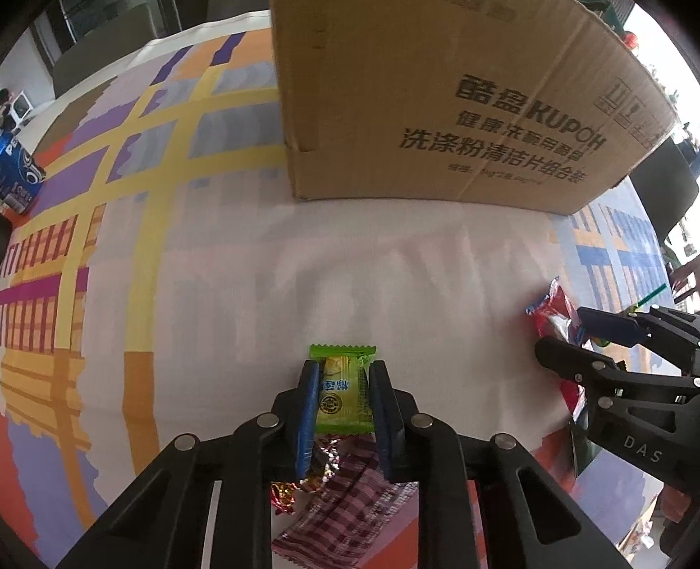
The red packet at [555, 312] and the green snack packet at [345, 393] are 133 millimeters apart.
Relative to the camera, the green snack packet at [345, 393] sits at a depth of 105 millimeters.
The maroon checked packet at [347, 502] appears at a camera distance of 99 millimeters.
The photo places the gold foil candy at [284, 493] at a depth of 97 millimeters.
The z-distance from the camera to pixel [470, 249] is 157 millimeters.
